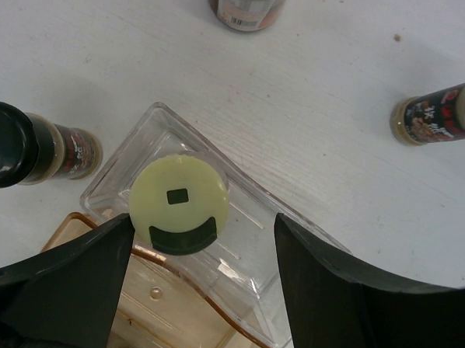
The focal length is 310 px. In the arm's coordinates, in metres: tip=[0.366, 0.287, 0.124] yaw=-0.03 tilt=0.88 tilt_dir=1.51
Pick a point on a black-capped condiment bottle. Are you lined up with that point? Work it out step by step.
Black-capped condiment bottle: pixel (16, 147)
Spot straight below the gripper: (203, 222)
Gap right in the picture ≈ -0.086 m
Gap up in the picture ≈ 0.035 m
Picture right, in the arm's axes = (cos(yaw), sin(yaw)) = (cos(-0.03), sin(-0.03)) = (1.000, -0.030)
Picture up, in the arm's axes = (-sin(yaw), cos(yaw)) = (0.030, 1.000)
Move = gap right * picture right + gap up * picture up = -0.086 * (1.000, -0.030) + 0.035 * (0.030, 1.000) = (-0.085, 0.038) m
Goal = tip + move = (0.366, 0.287) + (-0.085, 0.038) = (0.281, 0.325) m
Length of the move = sqrt((-0.085)^2 + 0.038^2) = 0.093 m
Lined up (within 0.02 m)? 0.093 >= 0.02, so no
